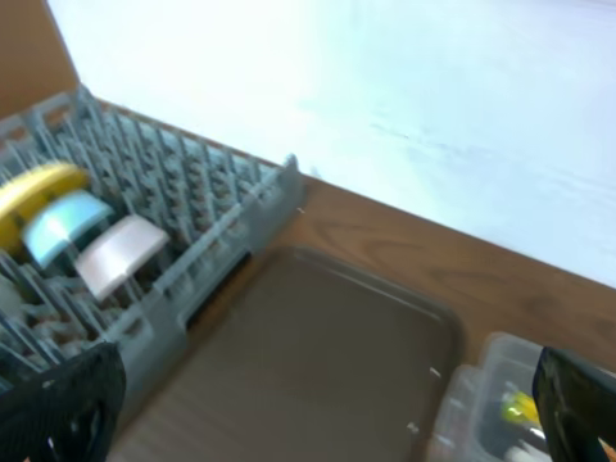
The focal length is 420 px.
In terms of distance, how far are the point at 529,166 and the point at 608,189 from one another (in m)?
0.096

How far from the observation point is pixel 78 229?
53.7cm

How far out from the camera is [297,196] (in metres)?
0.701

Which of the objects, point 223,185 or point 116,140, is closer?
point 223,185

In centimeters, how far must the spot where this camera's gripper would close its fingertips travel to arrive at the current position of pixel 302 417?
41.1

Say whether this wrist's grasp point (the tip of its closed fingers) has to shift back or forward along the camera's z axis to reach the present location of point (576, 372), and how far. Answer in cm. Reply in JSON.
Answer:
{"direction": "back", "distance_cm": 1.9}

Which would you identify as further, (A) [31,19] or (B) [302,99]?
(A) [31,19]

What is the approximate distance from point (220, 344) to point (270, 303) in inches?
3.39

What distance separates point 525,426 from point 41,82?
1.086 metres

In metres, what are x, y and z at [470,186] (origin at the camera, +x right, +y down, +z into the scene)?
(0.241, -0.066, 0.607)

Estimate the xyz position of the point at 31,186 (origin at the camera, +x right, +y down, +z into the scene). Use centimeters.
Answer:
(-33.4, -5.4, 51.3)

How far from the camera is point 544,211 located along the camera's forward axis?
565 millimetres

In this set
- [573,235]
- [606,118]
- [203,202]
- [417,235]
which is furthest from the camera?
[203,202]

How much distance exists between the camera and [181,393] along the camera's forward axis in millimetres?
491

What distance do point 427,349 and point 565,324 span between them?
0.195m

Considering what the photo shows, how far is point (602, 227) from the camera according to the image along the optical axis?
535 millimetres

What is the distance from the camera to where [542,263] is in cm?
61.5

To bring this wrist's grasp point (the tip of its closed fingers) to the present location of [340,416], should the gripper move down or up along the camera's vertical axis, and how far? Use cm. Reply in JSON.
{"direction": "down", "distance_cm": 17.4}

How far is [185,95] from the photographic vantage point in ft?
2.703

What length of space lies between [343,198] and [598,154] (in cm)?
38.3

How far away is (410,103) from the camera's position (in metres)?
0.579

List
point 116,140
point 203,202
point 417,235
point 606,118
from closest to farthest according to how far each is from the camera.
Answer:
point 606,118 < point 417,235 < point 203,202 < point 116,140

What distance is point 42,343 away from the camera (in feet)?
1.695

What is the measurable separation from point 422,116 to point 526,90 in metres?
0.137

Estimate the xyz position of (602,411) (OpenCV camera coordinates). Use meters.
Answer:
(0.049, 0.030, 0.067)

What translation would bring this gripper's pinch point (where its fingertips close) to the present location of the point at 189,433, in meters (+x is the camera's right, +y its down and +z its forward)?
(-0.133, 0.187, 0.364)
